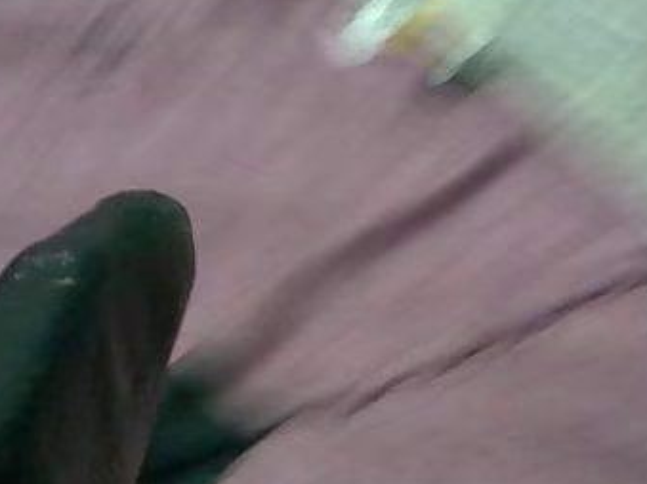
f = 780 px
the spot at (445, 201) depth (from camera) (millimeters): 250
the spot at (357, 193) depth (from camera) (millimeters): 257
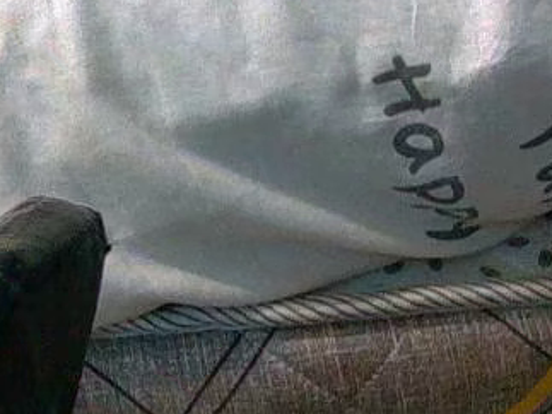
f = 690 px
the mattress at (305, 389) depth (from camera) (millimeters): 245
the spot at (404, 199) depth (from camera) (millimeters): 216
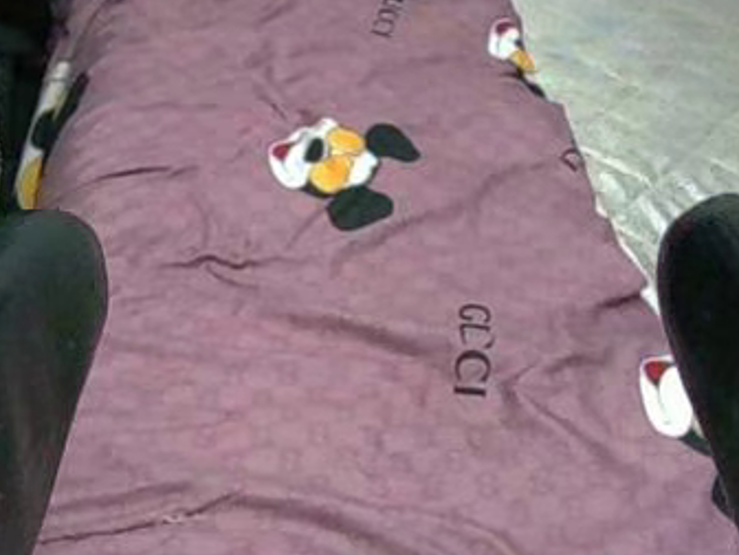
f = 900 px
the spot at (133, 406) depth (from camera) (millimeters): 524
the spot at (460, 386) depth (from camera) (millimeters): 583
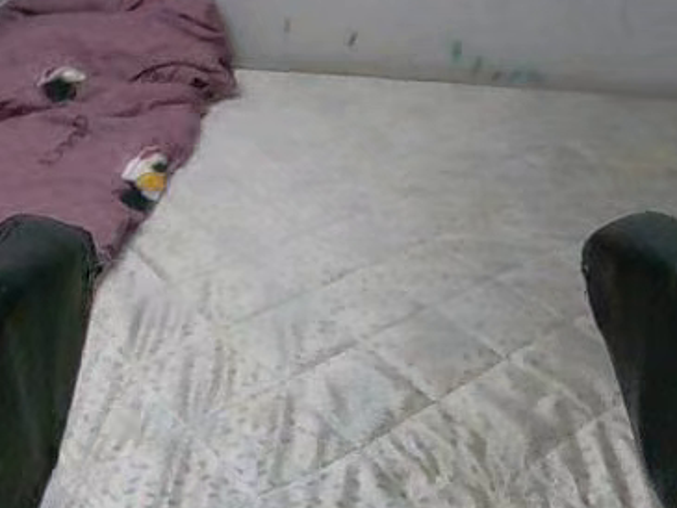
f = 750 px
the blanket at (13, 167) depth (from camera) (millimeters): 940
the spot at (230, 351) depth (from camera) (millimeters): 716
